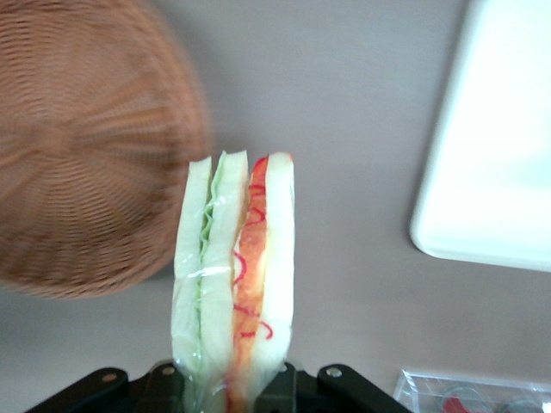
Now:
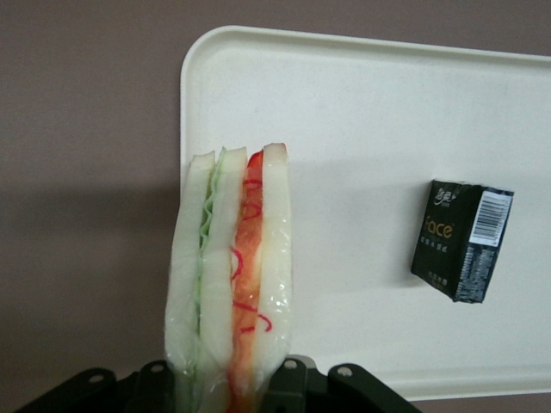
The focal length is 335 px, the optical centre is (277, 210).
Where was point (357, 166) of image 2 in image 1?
out of view
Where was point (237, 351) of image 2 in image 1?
moved
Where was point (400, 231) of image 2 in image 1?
out of view
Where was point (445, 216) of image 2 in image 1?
out of view
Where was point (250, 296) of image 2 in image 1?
moved
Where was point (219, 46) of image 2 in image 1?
out of view
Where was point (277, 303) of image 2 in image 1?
moved
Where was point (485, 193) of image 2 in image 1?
out of view
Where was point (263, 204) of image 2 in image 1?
moved
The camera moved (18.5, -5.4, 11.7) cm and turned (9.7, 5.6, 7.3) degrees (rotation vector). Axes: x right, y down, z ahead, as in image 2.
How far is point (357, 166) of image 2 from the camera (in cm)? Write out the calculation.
Same point in image 1: out of view, so can't triangulate
Estimated depth ~ 23.8 cm
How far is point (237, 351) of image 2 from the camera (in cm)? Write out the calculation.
Same point in image 1: it moved, so can't triangulate
Estimated depth ~ 10.5 cm
